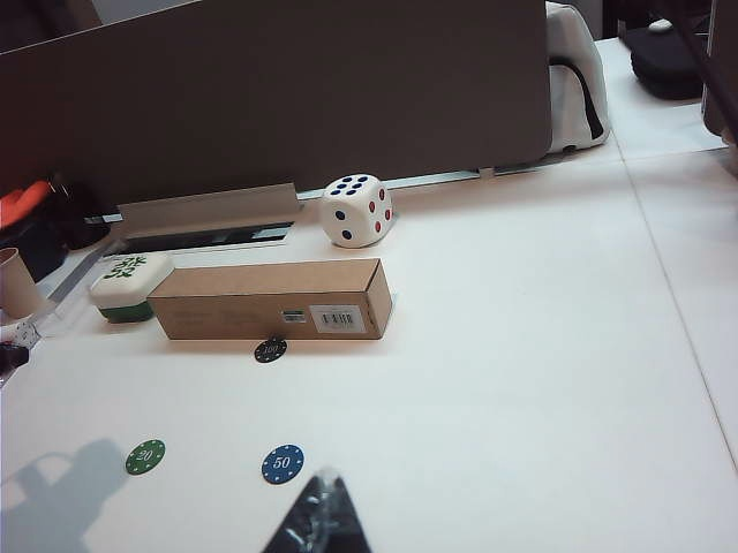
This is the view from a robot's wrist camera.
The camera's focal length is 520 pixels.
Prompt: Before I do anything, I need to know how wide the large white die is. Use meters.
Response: 0.107 meters

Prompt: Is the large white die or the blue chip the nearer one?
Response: the blue chip

